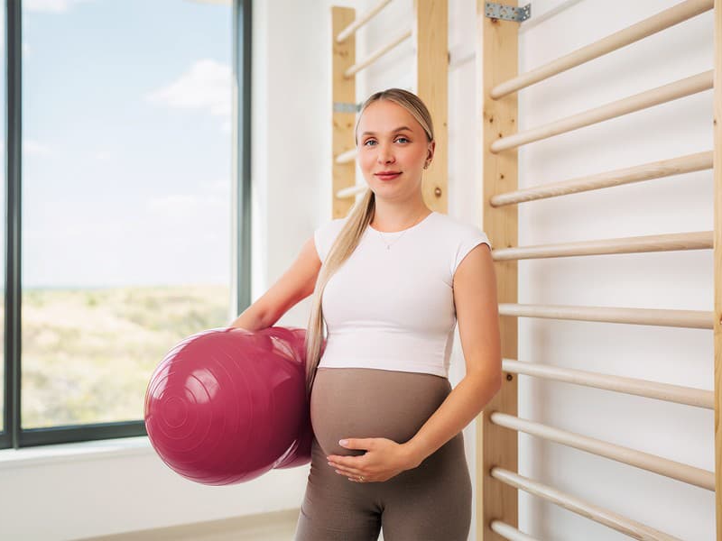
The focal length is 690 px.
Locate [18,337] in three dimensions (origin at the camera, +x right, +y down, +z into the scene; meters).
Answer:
(-1.32, 0.26, 2.66)

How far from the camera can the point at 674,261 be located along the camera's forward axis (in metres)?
1.40

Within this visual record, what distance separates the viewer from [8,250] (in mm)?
2659

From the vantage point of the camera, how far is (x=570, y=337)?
166cm

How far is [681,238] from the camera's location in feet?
4.09

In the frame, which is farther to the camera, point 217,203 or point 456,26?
point 217,203

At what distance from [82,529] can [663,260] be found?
2179mm

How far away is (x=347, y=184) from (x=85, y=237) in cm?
110

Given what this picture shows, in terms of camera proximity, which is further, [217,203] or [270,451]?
[217,203]

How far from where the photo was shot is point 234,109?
122 inches

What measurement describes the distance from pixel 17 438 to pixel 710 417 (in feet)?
7.84

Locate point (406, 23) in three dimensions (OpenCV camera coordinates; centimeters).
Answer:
(16, -88, 247)

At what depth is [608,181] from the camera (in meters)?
1.41

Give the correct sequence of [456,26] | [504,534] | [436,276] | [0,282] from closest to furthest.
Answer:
[436,276]
[504,534]
[456,26]
[0,282]

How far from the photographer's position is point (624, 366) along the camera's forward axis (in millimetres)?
1516

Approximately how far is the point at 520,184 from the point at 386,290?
68 cm

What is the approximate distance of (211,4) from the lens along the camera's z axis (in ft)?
10.2

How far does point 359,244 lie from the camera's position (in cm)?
144

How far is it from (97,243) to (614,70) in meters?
2.14

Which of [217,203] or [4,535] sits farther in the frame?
[217,203]

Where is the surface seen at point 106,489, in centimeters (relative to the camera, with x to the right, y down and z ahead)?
(-95, 81, 256)

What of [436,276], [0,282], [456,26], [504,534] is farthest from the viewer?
[0,282]

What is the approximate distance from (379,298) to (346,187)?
1481 mm
